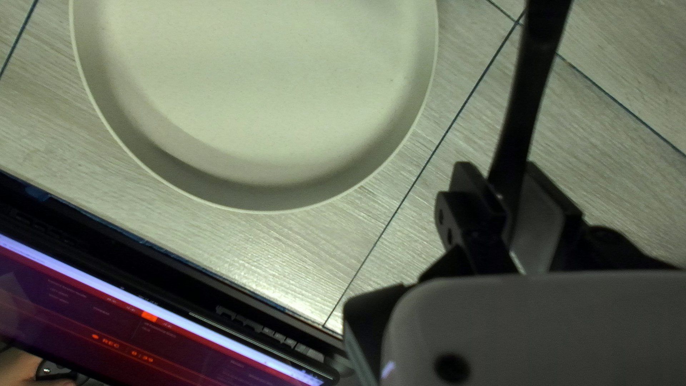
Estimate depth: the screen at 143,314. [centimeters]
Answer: approximately 32.2 cm
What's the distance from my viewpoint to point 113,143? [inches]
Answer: approximately 11.5 in
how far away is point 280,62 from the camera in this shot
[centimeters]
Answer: approximately 29.6 cm
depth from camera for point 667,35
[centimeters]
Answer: approximately 33.8 cm
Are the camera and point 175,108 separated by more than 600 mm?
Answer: no
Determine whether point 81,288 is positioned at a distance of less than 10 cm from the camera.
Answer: no
